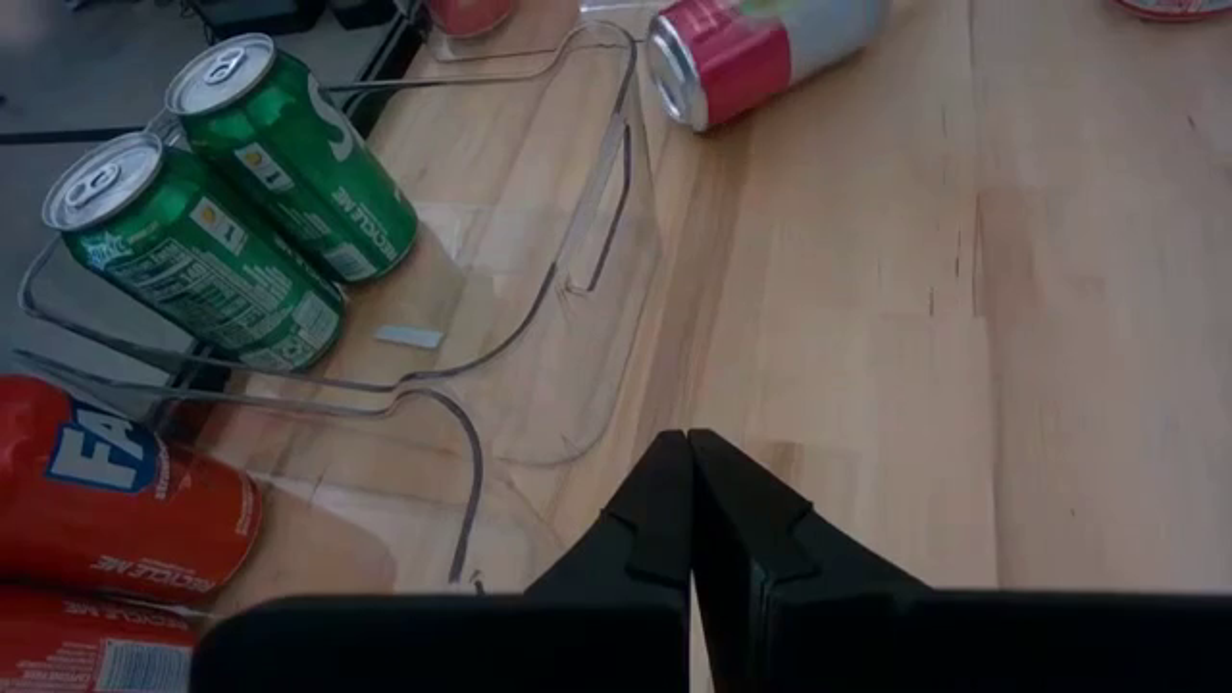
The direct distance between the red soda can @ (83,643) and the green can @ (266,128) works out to 214 millimeters.
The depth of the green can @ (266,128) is 273 millimeters.
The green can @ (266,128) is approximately 60 millimeters in width.
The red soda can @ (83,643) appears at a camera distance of 222 millimeters.
